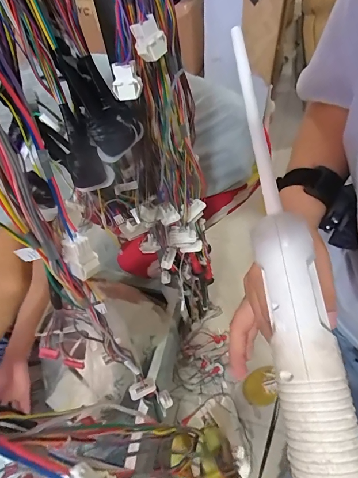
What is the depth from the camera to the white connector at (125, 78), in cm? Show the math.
Edge pixels: (128, 62), (128, 101)
Real size across the line of sight ≈ 3.5 cm
Size in the image = 101 − 62 = 39 px
Focal length ≈ 340 px
Depth = focal length × real size ÷ size in the image = 340 × 3.5 ÷ 39 = 30.5 cm
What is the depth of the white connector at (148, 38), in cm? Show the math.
Edge pixels: (133, 24), (157, 61)
Real size across the line of sight ≈ 3.8 cm
Size in the image = √((157 − 133)² + (61 − 24)²) = 44 px
Depth = focal length × real size ÷ size in the image = 340 × 3.8 ÷ 44 = 29.4 cm
